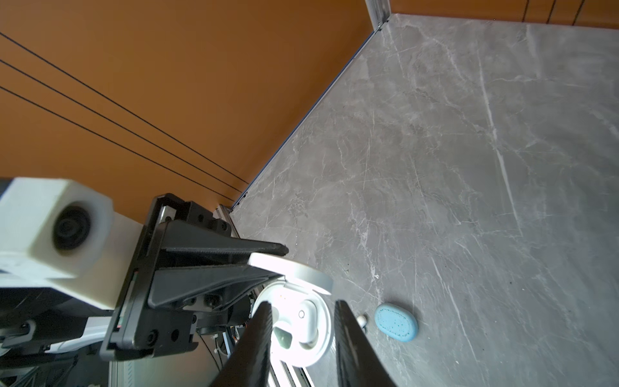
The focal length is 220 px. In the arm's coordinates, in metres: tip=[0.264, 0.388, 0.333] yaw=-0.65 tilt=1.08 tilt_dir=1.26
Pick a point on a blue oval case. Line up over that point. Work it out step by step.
Blue oval case: at (396, 322)
Going straight down, the gripper lands at: (408, 314)
Error right in the image ≈ -0.018 m
Error up in the image ≈ -0.010 m
Image right, in the arm's axes = (cos(yaw), sin(yaw)) = (cos(-0.65), sin(-0.65)) = (0.796, -0.605)
Image up, in the arm's axes = (-sin(yaw), cos(yaw)) = (0.605, 0.796)
Move = error right * image right + error up * image up = -0.018 * (0.796, -0.605) + (-0.010) * (0.605, 0.796) = (-0.020, 0.003) m
New position = tip + move = (0.264, 0.388) + (-0.020, 0.003) = (0.244, 0.391) m
Length of the move = sqrt((-0.020)^2 + 0.003^2) = 0.02022 m
Lined up already (within 0.02 m)? 0.02022 >= 0.02, so no
